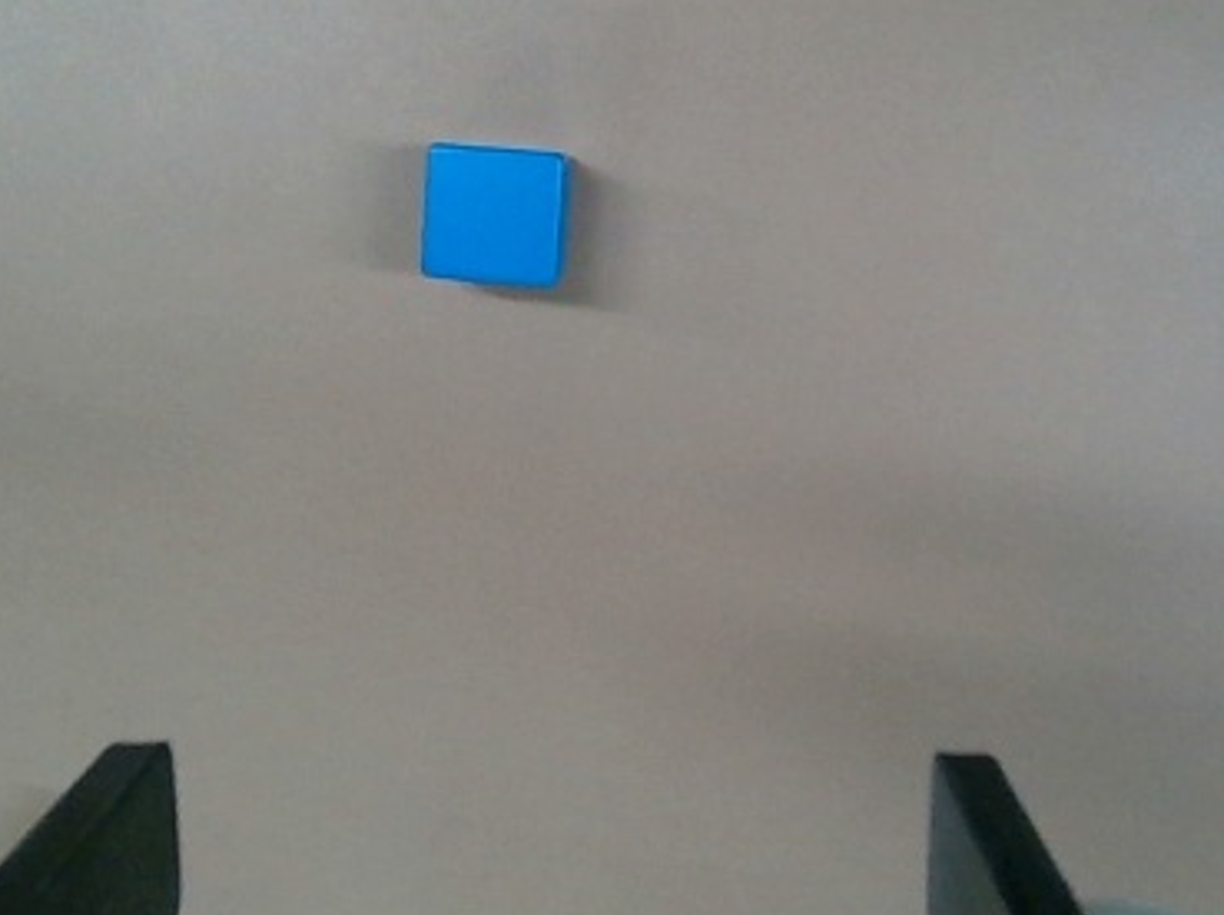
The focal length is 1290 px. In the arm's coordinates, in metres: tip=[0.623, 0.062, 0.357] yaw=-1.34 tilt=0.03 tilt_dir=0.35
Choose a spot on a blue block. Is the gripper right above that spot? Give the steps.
Blue block: at (492, 197)
Going straight down, the gripper lands at: (620, 384)
Offset right in the image ≈ -0.044 m
Offset up in the image ≈ 0.076 m
Image right, in the arm's axes = (cos(yaw), sin(yaw)) = (cos(-1.34), sin(-1.34)) = (0.229, -0.973)
Image up, in the arm's axes = (-sin(yaw), cos(yaw)) = (0.973, 0.229)
Move = offset right × image right + offset up × image up = -0.044 × (0.229, -0.973) + 0.076 × (0.973, 0.229) = (0.064, 0.060) m
New position = tip + move = (0.623, 0.062) + (0.064, 0.060) = (0.687, 0.122) m
Distance to move = √(0.064² + 0.060²) = 0.088 m
Lined up (within 0.02 m)? 0.088 ≥ 0.02, so no
